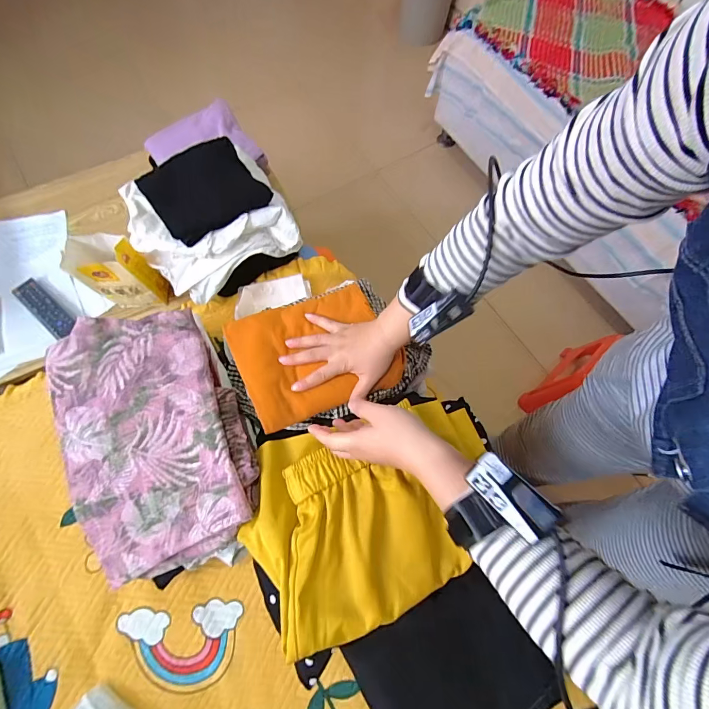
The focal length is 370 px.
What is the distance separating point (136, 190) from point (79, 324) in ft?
0.90

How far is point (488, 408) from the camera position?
1338 millimetres

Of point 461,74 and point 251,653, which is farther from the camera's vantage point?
point 461,74

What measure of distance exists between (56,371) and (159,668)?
47.6 cm

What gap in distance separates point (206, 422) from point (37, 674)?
0.49 metres

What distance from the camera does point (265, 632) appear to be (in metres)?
0.59

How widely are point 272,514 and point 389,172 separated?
1484 millimetres

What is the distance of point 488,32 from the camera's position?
1.22m

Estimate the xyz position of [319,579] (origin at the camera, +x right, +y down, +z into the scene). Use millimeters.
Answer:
(-40, 257, 422)

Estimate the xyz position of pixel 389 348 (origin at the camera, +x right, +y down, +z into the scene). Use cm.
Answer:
(4.6, -0.9, 48.9)

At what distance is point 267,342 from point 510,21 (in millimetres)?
1460

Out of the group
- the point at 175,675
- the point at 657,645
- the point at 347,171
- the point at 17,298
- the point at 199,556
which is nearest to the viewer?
the point at 657,645

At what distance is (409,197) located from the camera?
1.67 m

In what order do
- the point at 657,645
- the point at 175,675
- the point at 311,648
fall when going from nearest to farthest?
the point at 657,645 → the point at 311,648 → the point at 175,675

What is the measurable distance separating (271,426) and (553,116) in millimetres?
1254

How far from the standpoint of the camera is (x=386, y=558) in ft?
1.46

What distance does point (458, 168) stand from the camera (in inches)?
64.25

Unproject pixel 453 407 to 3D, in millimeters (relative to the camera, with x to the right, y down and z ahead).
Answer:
(154, 83, 577)

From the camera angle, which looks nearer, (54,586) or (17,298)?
(54,586)

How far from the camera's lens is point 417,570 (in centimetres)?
44.3

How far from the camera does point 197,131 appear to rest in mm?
820

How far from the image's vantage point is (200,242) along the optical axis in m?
0.65

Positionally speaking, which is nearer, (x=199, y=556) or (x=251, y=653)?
(x=199, y=556)
